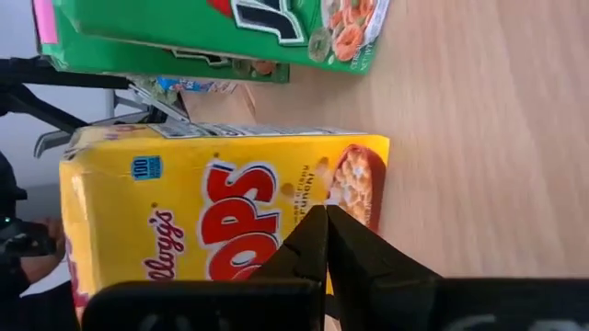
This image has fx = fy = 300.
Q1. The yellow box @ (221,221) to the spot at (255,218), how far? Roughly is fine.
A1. roughly 13 millimetres

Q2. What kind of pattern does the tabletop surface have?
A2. It has a light brown wood-grain pattern.

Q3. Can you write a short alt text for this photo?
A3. A black gripper reaches toward cereal boxes on a wooden surface.

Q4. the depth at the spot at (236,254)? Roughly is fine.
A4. roughly 116 millimetres

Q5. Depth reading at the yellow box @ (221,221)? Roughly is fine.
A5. roughly 109 millimetres

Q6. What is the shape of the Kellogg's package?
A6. A rectangular box

